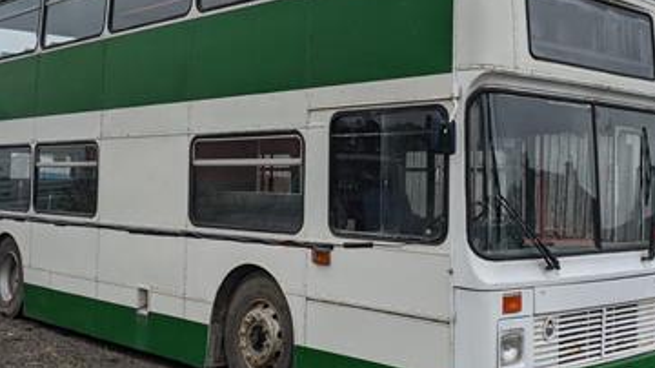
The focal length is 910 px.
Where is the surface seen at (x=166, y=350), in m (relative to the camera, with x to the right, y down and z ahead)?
(-1.54, 1.59, 8.94)

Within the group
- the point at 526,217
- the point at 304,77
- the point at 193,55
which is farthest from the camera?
the point at 193,55

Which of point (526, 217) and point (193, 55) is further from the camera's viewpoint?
point (193, 55)

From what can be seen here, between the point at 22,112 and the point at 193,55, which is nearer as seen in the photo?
the point at 193,55

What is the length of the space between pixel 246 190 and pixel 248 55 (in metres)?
1.17

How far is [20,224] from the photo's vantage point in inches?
466

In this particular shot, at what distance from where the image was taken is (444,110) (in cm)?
602

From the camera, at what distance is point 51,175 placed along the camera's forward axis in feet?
36.7

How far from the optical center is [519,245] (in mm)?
6063

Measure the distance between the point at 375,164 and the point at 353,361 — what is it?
4.78 feet

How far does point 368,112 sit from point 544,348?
2.10m

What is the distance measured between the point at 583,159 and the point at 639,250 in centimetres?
104

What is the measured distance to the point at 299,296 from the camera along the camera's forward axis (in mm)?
7274

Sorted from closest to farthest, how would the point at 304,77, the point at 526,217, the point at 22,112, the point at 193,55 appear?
1. the point at 526,217
2. the point at 304,77
3. the point at 193,55
4. the point at 22,112

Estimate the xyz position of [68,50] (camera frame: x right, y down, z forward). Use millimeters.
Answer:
(-3027, -1572, 10806)

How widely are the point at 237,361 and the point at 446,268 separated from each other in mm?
2780

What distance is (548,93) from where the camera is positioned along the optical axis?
6.24m

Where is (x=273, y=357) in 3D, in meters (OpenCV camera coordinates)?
(-0.44, 1.45, 7.70)

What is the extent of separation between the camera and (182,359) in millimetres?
8704

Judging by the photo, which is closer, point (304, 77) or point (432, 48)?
point (432, 48)

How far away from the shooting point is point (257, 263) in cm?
771

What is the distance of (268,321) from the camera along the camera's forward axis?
25.1 feet

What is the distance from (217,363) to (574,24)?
4381 millimetres
